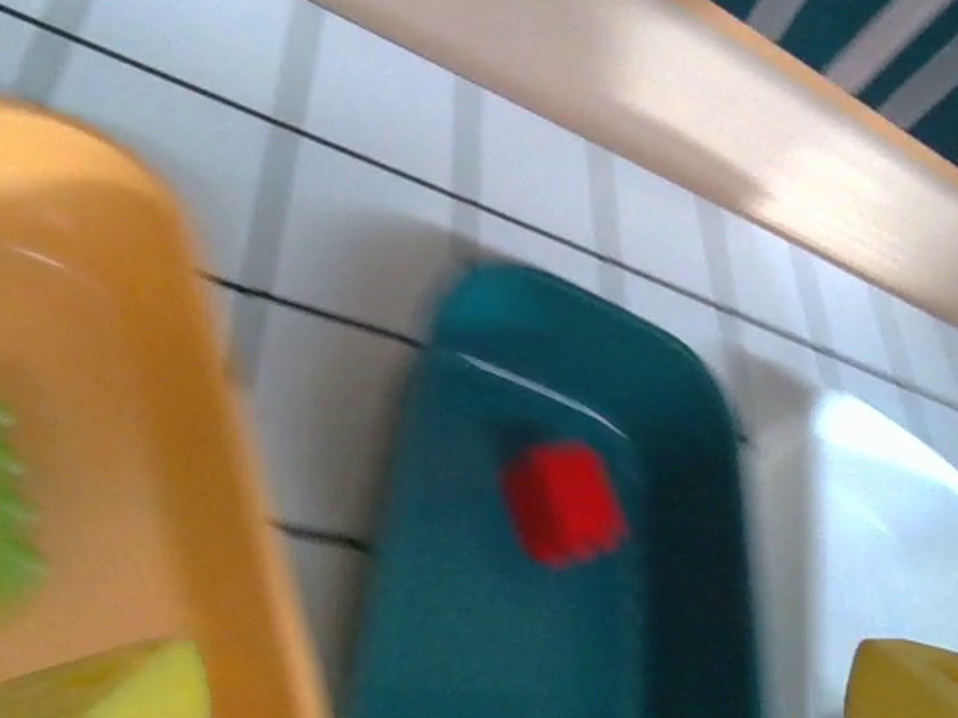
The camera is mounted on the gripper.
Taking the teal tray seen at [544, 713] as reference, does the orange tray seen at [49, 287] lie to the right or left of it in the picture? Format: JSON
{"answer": "left"}
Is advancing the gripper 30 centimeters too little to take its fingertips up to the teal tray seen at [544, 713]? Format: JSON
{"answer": false}
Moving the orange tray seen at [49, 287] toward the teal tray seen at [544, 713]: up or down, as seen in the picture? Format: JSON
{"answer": "down"}
